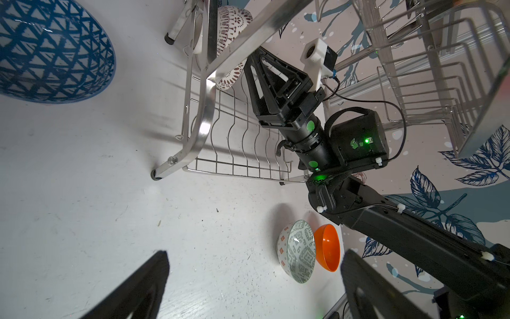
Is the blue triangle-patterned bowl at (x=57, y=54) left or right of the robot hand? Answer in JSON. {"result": "left"}
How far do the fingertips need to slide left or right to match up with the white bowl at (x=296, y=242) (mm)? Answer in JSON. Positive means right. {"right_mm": 110}
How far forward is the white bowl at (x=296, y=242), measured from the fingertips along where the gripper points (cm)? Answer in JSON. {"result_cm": 24.8}
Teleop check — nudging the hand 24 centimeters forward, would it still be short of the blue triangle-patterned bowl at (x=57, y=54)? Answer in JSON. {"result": false}
